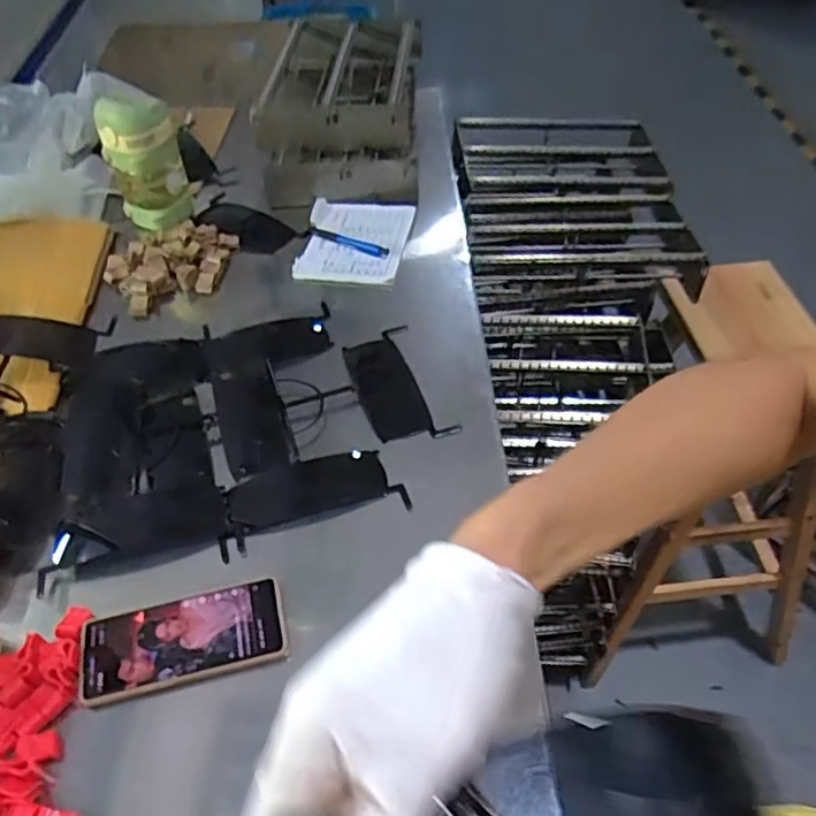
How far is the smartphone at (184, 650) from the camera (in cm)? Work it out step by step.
Edge pixels: (79, 667), (284, 620)
Actual size across the line of sight ≈ 17.0 cm
Apparent size = sqrt((284 - 79)^2 + (667 - 620)^2) = 210 px
Focal length ≈ 690 px
Depth = focal length * actual size / apparent size = 690 * 17.0 / 210 = 55.9 cm
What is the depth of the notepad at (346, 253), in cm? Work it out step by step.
Edge pixels: (294, 259), (402, 259)
Actual size across the line of sight ≈ 14.2 cm
Apparent size = 402 - 294 = 108 px
Depth = focal length * actual size / apparent size = 690 * 14.2 / 108 = 90.7 cm
